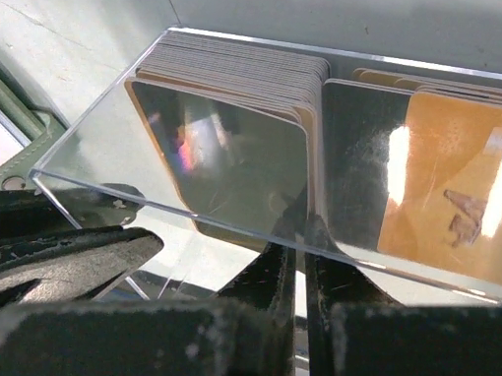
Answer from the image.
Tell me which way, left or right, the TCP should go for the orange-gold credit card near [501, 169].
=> right
